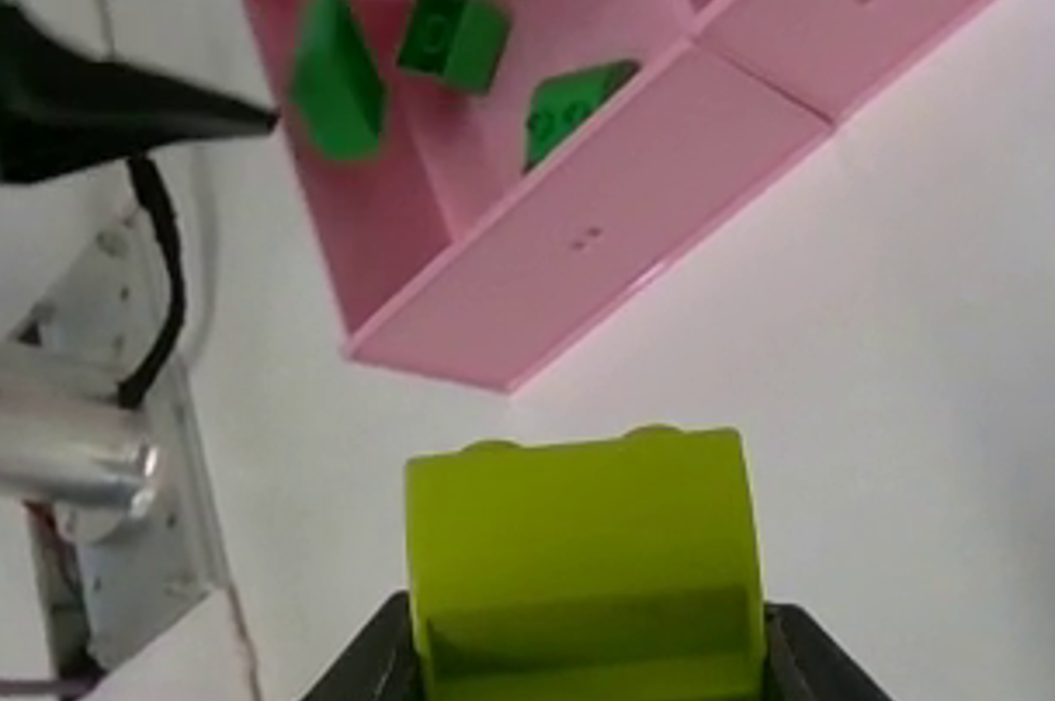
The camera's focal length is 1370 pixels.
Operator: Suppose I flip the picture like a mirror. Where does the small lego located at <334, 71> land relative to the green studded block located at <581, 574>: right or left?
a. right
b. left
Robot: a
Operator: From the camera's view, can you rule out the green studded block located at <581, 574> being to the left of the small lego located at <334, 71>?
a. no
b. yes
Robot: b
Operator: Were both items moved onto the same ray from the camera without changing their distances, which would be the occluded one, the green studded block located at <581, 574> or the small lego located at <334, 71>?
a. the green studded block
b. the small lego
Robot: b
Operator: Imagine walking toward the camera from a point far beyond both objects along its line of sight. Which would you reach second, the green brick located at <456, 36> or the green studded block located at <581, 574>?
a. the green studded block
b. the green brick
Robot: a
